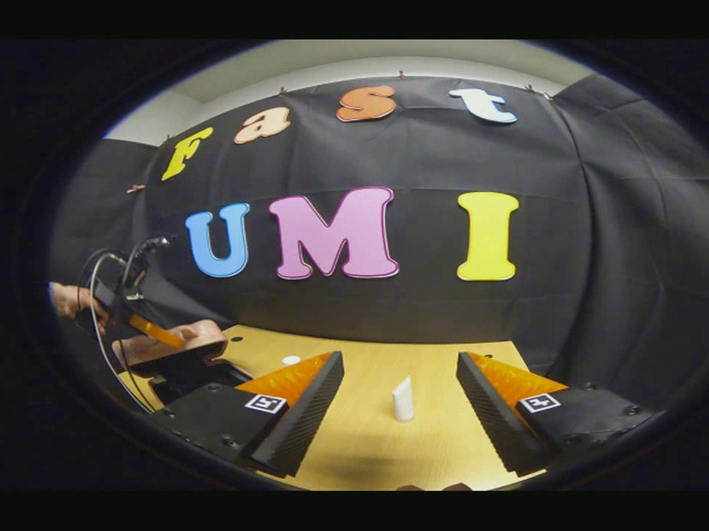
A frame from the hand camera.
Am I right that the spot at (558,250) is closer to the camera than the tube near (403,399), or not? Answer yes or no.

No.

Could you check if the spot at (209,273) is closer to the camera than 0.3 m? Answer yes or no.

No.

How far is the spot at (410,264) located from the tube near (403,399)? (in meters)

About 0.39 m.

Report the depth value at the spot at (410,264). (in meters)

About 0.59 m.

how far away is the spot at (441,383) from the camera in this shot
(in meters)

About 0.45 m.

